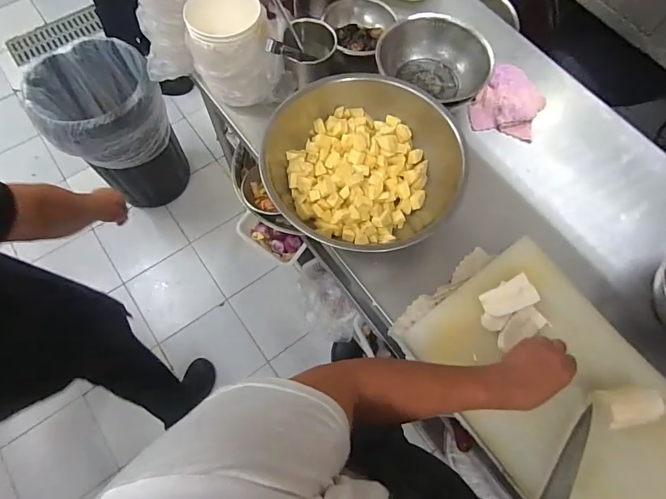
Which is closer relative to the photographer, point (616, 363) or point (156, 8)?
point (616, 363)

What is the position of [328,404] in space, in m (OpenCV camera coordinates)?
(-0.004, 0.137, 0.344)

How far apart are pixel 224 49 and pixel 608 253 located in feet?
2.650

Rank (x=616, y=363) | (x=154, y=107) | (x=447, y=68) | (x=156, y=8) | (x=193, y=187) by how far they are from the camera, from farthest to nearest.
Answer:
(x=193, y=187)
(x=154, y=107)
(x=447, y=68)
(x=156, y=8)
(x=616, y=363)

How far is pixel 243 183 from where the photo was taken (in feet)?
3.289

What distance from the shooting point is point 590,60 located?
193.2cm

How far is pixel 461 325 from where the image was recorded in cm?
65.1

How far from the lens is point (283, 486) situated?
0.725ft

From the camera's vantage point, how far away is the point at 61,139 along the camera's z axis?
1.220 meters

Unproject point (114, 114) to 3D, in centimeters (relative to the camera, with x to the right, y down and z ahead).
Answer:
(-68.1, -41.9, 122.1)

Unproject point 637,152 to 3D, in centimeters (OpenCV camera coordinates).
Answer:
(64.6, -20.5, 83.3)

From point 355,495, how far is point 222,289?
4.813 ft

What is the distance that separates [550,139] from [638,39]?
134.6cm

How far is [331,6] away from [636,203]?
0.771 meters

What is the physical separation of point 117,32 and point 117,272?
98.1 cm

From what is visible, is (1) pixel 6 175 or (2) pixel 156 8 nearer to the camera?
(2) pixel 156 8

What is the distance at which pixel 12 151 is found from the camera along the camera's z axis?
1929 mm

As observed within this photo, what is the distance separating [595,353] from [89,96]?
1.731 meters

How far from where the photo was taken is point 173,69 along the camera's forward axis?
0.858 metres

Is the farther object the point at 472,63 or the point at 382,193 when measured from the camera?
the point at 472,63

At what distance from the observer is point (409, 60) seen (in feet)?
2.781

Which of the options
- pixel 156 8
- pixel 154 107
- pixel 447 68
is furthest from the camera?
pixel 154 107

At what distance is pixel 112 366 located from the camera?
100.4cm
